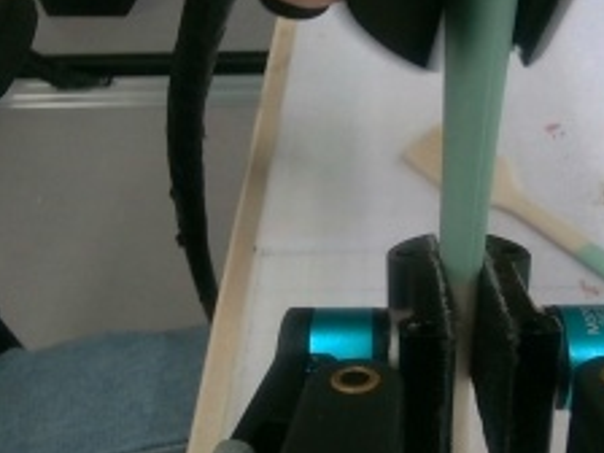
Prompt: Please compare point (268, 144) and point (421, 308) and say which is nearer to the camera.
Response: point (421, 308)

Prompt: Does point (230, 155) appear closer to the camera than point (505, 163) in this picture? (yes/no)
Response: no

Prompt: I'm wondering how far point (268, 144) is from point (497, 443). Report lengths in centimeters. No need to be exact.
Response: approximately 25 cm

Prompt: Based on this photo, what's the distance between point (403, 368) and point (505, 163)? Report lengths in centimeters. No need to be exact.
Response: approximately 23 cm

